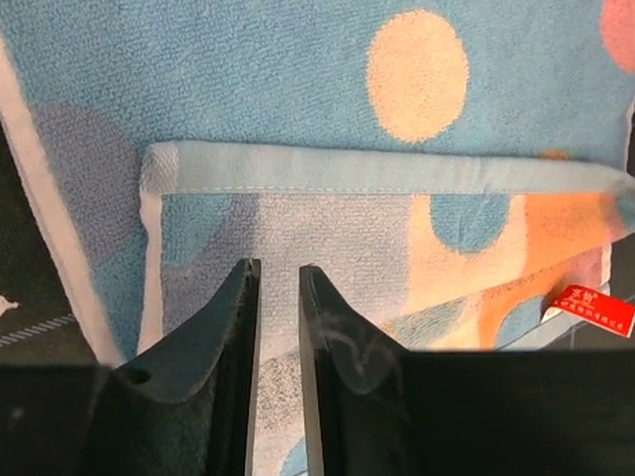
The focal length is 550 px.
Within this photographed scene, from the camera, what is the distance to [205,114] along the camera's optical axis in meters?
0.153

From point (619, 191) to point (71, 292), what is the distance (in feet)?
0.805

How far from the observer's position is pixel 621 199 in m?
0.268

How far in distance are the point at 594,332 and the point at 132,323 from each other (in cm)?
26.9

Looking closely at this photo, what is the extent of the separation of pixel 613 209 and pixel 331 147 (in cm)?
16.3

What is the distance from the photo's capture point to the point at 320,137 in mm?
176

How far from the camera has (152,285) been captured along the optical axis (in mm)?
161

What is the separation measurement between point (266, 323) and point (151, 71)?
8.9 centimetres

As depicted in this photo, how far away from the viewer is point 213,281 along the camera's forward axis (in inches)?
6.65

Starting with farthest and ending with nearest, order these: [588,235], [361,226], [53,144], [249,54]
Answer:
[588,235] > [361,226] > [249,54] > [53,144]

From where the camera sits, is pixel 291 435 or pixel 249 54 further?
pixel 291 435

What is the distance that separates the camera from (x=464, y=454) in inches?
1.26

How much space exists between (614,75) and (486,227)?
0.094m

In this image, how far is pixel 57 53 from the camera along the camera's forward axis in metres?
0.128

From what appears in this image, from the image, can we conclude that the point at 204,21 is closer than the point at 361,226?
Yes

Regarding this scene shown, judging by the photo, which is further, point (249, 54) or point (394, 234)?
point (394, 234)

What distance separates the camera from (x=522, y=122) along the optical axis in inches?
8.72

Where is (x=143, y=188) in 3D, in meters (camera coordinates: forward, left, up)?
(0.150, 0.049, 0.014)

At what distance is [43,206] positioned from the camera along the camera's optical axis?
138mm

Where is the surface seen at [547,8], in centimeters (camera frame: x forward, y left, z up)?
(21.1, -9.0, 9.0)

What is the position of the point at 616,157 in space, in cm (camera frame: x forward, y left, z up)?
(26.4, -14.3, 3.9)

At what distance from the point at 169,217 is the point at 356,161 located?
6.5cm

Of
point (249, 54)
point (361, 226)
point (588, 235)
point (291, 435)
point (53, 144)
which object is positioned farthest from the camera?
point (588, 235)
